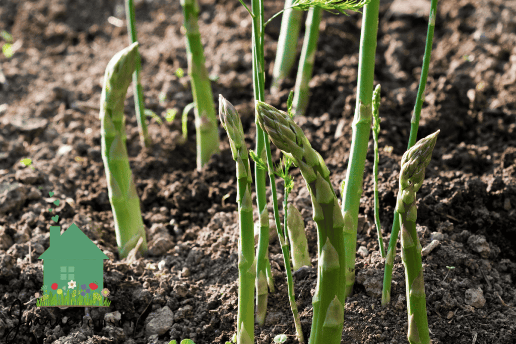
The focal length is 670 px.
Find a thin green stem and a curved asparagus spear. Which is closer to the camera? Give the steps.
Thin green stem: at (375, 165), depth ≈ 47.7 cm
Curved asparagus spear: at (120, 153), depth ≈ 55.5 cm
Comparison: 47.7 < 55.5
Answer: thin green stem
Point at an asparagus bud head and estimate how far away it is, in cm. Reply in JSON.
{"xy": [232, 125], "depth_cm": 43.4}
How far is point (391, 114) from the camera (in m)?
0.697
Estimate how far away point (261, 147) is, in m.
0.458
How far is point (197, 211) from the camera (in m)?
0.636
